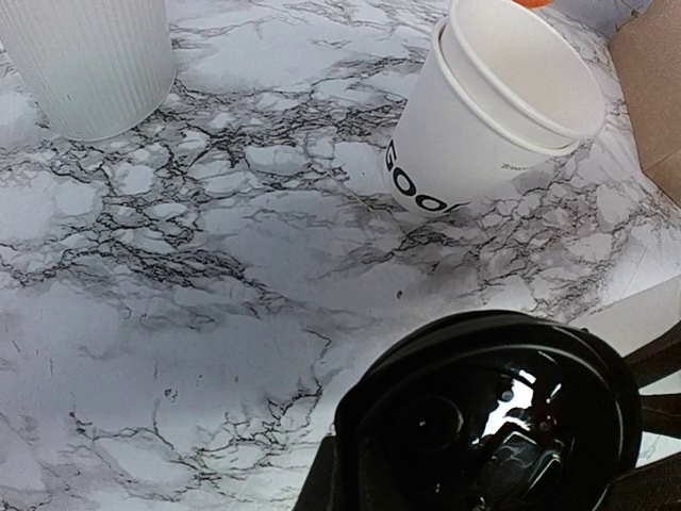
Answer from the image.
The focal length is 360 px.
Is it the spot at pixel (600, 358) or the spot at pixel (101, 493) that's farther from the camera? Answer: spot at pixel (101, 493)
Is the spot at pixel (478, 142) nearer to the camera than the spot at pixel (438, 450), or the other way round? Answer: spot at pixel (438, 450)
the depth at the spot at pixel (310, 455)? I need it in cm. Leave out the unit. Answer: 17.8
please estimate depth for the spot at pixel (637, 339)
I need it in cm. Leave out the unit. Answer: 16.0
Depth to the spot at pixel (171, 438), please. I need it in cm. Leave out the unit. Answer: 16.2
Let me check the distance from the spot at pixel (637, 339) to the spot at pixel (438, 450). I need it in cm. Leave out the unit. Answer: 16.1
